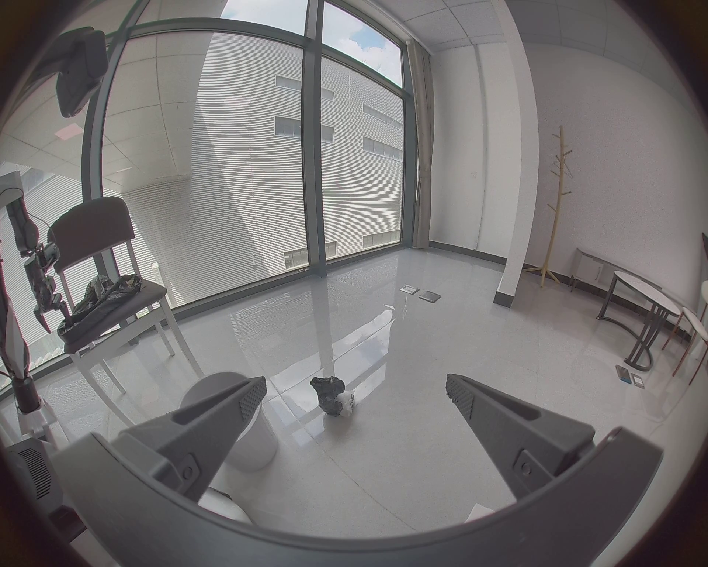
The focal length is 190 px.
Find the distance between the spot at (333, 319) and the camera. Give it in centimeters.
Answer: 108.4
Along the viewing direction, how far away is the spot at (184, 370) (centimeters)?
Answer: 66.2
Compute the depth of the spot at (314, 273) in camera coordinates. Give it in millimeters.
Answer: 1679
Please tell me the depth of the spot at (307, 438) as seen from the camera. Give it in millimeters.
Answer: 488
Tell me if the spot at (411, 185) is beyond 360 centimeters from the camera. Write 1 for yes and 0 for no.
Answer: 0
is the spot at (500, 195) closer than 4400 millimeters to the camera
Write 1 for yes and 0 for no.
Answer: 1
